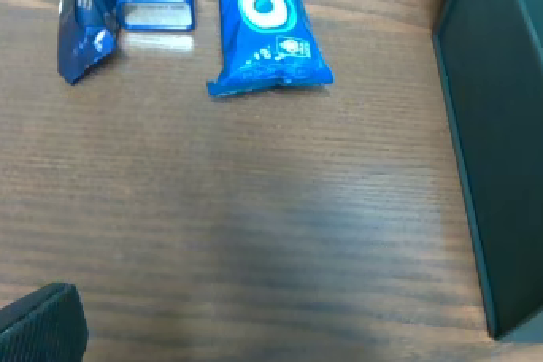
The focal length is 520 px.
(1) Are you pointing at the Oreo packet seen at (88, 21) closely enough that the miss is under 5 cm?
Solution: no
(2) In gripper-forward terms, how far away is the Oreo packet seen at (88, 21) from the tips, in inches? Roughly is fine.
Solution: 7
